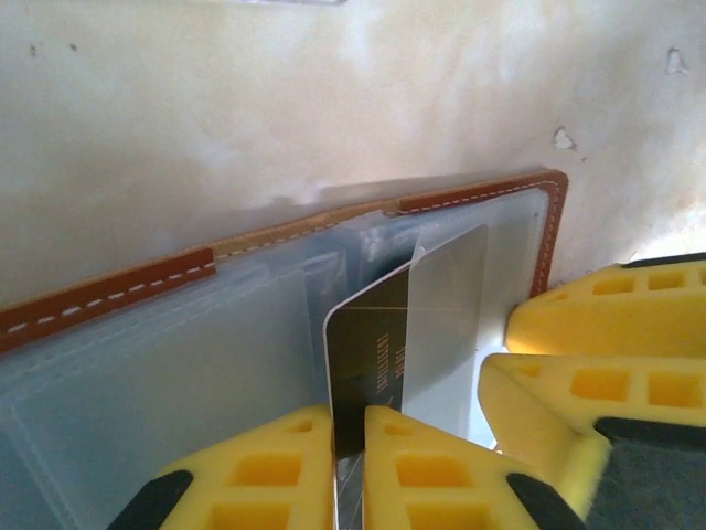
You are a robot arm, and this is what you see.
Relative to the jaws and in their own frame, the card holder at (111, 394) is 39 mm left, 23 mm up and 15 mm back.
